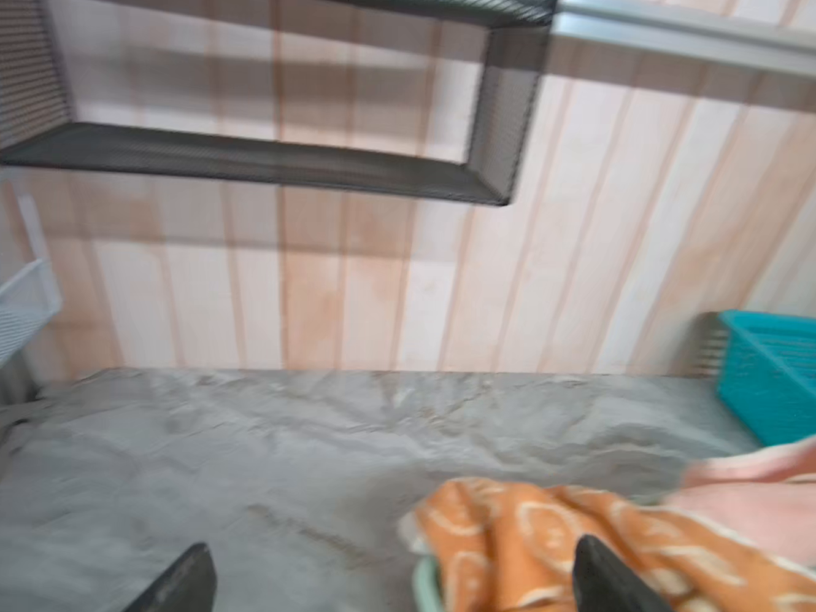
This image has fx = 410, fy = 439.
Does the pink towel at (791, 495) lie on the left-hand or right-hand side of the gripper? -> Right
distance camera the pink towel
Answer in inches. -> About 9.7 inches
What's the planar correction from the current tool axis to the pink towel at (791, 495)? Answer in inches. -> Right: 9.6 inches and down: 4.3 inches
